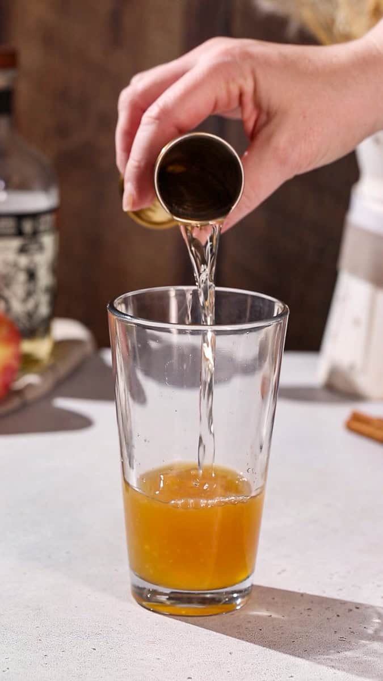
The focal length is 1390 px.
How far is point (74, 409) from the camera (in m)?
0.978
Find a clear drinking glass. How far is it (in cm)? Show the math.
Location: (165, 442)
Opposite edges: (189, 613), (195, 289)
Apparent size = √((195 - 189)² + (613 - 289)²) = 324 px
Real size ≈ 15.4 cm
Depth = focal length · real size / apparent size = 1390 · 15.4 / 324 = 66.1 cm
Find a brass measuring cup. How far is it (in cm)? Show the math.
Location: (194, 183)
Opposite edges: (145, 226), (231, 147)
Apparent size = √((231 - 145)² + (226 - 147)²) = 117 px
Real size ≈ 6.2 cm
Depth = focal length · real size / apparent size = 1390 · 6.2 / 117 = 73.7 cm
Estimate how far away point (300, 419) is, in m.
0.967
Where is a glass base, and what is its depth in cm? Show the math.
Location: (189, 598)
Opposite edges: (133, 596), (246, 600)
Apparent size = √((246 - 133)² + (600 - 596)²) = 113 px
Real size ≈ 5.4 cm
Depth = focal length · real size / apparent size = 1390 · 5.4 / 113 = 66.4 cm
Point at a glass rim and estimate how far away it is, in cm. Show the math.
Location: (196, 326)
Opposite edges: (108, 310), (287, 314)
Apparent size = √((287 - 108)² + (314 - 310)²) = 179 px
Real size ≈ 8.3 cm
Depth = focal length · real size / apparent size = 1390 · 8.3 / 179 = 64.5 cm
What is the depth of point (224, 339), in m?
0.641
